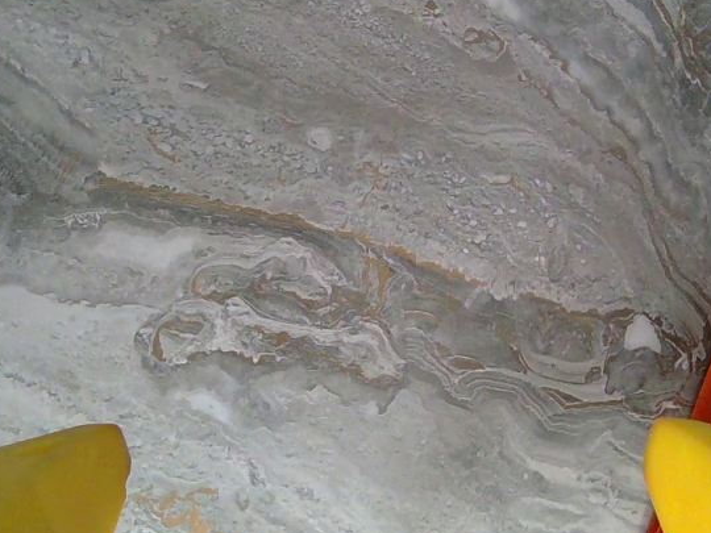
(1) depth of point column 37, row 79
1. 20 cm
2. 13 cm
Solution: 1. 20 cm
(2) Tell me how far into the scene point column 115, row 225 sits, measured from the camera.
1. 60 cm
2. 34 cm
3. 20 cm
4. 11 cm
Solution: 3. 20 cm
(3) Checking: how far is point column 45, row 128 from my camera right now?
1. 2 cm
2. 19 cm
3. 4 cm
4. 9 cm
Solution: 2. 19 cm
